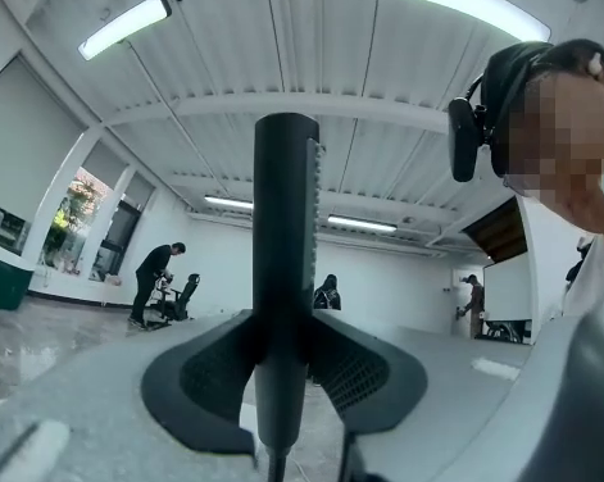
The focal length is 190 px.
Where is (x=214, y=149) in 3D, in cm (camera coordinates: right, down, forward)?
(-124.9, -132.1, 240.7)

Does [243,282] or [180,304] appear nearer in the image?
[180,304]

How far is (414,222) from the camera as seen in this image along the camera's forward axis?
3457 millimetres

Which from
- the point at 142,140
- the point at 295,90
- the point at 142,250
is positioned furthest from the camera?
the point at 142,250

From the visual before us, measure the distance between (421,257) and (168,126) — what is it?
17.788ft

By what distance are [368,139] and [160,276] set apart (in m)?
3.434

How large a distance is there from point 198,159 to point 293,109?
2.010 metres

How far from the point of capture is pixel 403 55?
0.969 m

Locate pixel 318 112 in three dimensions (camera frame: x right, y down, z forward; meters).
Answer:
(0.169, -1.096, 1.442)

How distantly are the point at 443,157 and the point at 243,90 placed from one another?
227.5 centimetres

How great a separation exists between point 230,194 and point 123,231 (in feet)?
7.283

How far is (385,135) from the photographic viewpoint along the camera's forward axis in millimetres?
1779

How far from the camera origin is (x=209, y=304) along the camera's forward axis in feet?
12.446

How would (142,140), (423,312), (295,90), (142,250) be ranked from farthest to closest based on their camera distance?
(423,312)
(142,250)
(142,140)
(295,90)

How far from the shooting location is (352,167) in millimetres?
2387

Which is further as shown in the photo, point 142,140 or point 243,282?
point 243,282

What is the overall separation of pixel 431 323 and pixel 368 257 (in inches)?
81.75

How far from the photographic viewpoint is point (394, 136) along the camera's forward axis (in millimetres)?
1766

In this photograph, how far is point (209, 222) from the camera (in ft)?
14.044

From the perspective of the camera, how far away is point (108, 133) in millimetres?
1782

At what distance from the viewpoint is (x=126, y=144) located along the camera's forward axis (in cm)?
206.2

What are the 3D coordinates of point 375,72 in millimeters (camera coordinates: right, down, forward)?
(625, -1295, 1157)

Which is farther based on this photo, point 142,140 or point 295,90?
point 142,140
